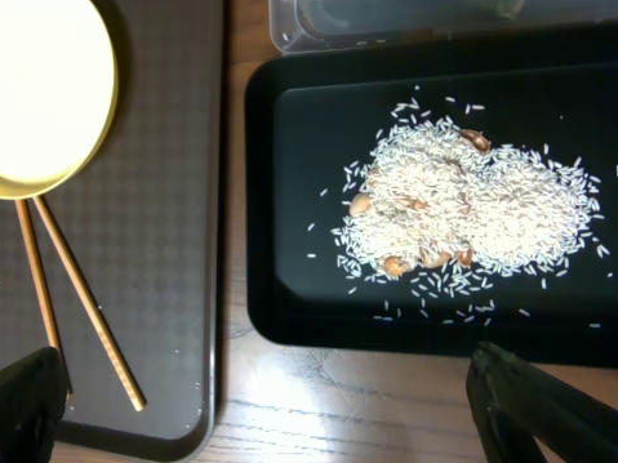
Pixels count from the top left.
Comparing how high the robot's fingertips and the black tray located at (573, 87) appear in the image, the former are lower.
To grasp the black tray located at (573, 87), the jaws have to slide right.
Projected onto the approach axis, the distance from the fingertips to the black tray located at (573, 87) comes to 0.199 m.
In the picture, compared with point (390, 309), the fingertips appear lower.
